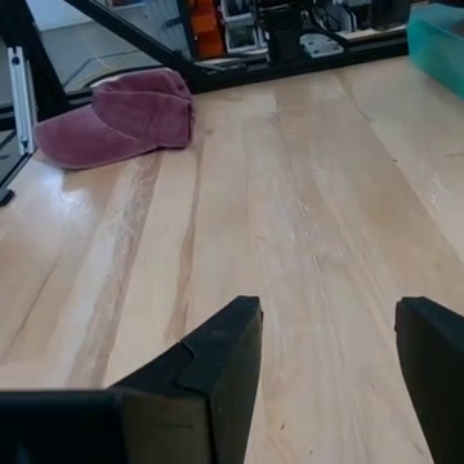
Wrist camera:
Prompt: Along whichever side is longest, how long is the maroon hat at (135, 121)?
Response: around 18.6 centimetres

